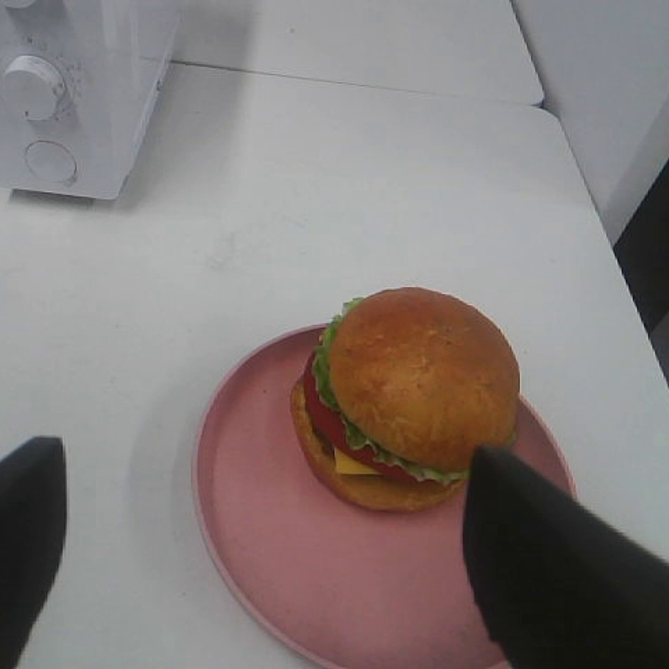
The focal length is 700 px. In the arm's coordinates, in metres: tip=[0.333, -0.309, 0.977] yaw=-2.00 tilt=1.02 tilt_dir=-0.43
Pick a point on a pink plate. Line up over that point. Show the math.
Pink plate: at (275, 556)
Going straight down, the gripper lands: below the image
Error right in the image ≈ 0.005 m
Error up in the image ≈ 0.063 m
Image right, in the arm's axes = (cos(yaw), sin(yaw)) = (cos(-2.00), sin(-2.00)) = (-0.416, -0.909)
Image up, in the arm's axes = (-sin(yaw), cos(yaw)) = (0.909, -0.416)
Move = error right × image right + error up × image up = 0.005 × (-0.416, -0.909) + 0.063 × (0.909, -0.416) = (0.055, -0.031) m
Goal = tip + move = (0.333, -0.309) + (0.055, -0.031) = (0.388, -0.340) m
Distance to move = √(0.055² + (-0.031)²) = 0.063 m
Lined up to begin with (within 0.02 m)? 0.063 ≥ 0.02, so no
